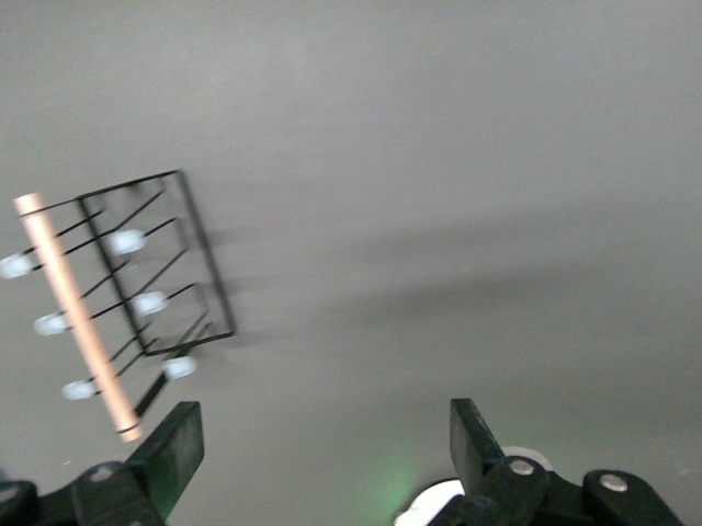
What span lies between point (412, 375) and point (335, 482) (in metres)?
0.217

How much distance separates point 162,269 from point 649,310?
25.84 inches

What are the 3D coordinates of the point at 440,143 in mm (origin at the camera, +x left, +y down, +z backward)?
(-104, -151, -512)

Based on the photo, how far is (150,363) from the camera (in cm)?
58.7

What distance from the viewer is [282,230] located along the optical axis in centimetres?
53.8

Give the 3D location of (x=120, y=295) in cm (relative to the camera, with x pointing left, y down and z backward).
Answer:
(30.7, 3.6, -55.4)

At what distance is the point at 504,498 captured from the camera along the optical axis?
93 millimetres

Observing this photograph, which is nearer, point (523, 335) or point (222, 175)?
point (222, 175)

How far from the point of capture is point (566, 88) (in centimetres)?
49.7

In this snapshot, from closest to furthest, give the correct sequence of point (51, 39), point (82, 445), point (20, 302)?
point (51, 39), point (20, 302), point (82, 445)

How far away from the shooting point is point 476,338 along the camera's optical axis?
0.586 meters

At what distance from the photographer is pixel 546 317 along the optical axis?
0.579 meters

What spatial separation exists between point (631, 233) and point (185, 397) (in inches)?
25.37

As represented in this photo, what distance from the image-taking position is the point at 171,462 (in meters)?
0.125

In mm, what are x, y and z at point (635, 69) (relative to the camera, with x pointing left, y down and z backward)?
(-328, -232, -492)

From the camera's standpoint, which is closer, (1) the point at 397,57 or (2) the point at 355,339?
(1) the point at 397,57

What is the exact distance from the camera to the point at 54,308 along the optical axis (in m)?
0.562

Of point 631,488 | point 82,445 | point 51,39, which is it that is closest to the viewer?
point 631,488

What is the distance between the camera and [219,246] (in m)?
0.542

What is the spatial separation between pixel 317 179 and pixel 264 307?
0.602ft

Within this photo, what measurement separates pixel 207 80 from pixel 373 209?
0.804 ft

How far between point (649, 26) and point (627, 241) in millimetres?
251

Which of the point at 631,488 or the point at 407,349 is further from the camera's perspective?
the point at 407,349
